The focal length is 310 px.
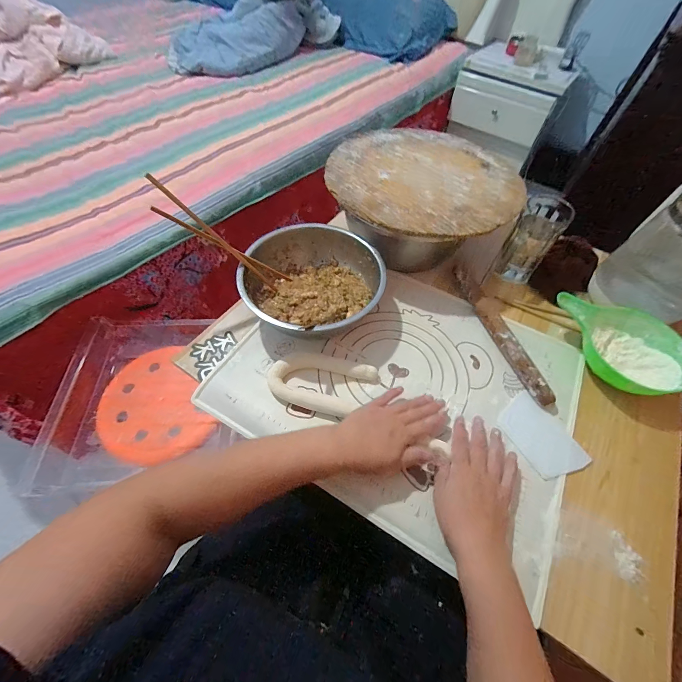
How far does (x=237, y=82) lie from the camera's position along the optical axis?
116.1 cm

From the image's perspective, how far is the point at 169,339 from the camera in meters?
0.838

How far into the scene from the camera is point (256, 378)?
18.69 inches

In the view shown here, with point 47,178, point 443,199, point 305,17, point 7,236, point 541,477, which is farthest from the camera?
point 305,17

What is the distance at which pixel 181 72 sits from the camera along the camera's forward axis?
1.184m

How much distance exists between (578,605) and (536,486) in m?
0.120

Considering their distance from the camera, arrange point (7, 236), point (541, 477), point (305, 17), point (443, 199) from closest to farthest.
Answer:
point (541, 477) → point (443, 199) → point (7, 236) → point (305, 17)

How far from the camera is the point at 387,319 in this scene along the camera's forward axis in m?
0.548

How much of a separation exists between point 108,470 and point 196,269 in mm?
510

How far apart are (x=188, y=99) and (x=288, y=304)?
104.4 cm

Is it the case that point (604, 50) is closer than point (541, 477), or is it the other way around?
point (541, 477)

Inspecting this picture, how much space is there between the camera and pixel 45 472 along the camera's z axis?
1.914 ft

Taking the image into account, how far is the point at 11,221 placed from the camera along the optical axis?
2.364 ft

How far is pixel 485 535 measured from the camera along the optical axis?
324mm

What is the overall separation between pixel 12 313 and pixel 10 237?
0.176 m

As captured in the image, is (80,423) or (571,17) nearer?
(80,423)

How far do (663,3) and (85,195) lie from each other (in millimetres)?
2101

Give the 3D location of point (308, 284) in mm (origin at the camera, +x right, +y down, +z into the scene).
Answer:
(-56, -98, 546)

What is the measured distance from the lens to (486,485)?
365 millimetres

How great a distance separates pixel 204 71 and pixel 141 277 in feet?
3.220

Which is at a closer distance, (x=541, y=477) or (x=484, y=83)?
(x=541, y=477)

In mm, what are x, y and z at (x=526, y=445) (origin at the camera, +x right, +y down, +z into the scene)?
(260, 147, 434)

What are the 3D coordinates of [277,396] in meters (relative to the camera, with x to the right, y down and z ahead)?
(-0.094, 0.082, 0.461)
